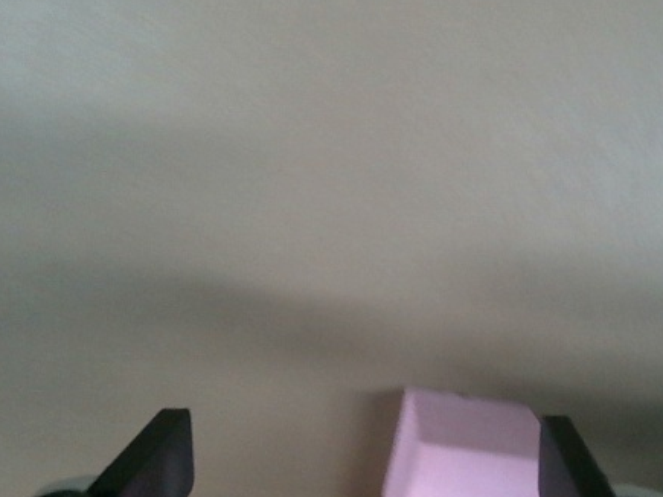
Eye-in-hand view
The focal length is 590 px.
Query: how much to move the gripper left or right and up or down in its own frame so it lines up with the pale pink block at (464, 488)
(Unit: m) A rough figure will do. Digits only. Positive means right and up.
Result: [0.03, -0.05]
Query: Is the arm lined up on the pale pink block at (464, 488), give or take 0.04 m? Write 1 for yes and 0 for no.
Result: 0
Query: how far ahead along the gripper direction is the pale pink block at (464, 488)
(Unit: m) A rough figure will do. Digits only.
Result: 0.06
